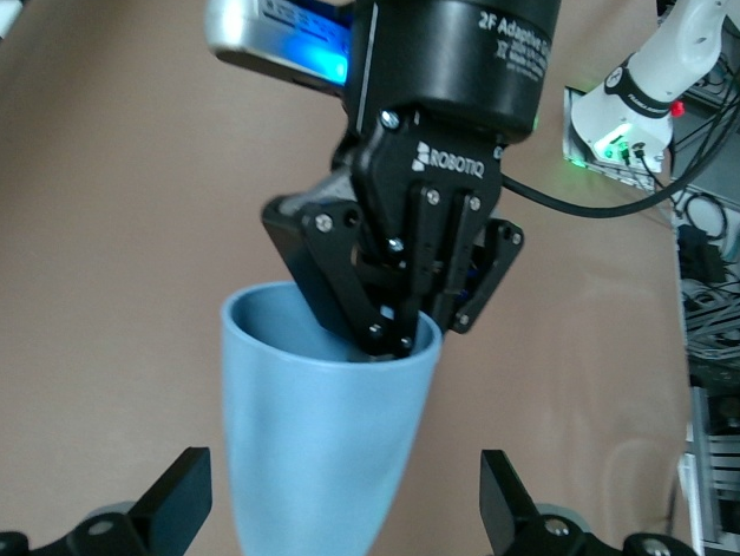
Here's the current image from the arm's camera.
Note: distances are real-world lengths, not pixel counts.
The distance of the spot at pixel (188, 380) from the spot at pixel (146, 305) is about eleven centimetres.
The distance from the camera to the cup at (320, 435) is fifteen centimetres.
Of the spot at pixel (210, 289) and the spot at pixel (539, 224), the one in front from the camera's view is the spot at pixel (210, 289).
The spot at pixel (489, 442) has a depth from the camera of sixty-five centimetres.
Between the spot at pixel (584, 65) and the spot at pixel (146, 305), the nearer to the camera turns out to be the spot at pixel (146, 305).
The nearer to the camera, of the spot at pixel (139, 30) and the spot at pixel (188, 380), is the spot at pixel (188, 380).
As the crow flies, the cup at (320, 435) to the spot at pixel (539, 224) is seventy-five centimetres.
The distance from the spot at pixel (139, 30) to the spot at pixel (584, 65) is ninety centimetres.
